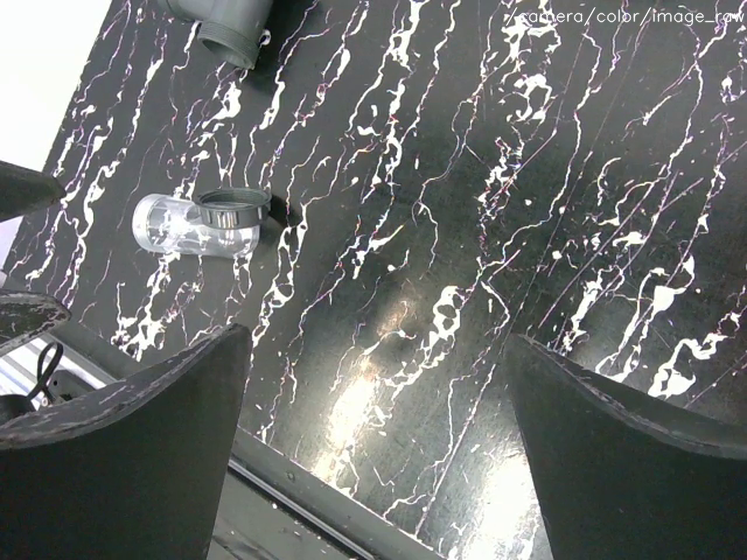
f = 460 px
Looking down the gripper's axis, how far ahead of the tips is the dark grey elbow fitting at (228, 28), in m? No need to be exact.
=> 0.38 m
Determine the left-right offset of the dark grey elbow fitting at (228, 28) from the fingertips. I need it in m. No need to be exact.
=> 0.14 m left
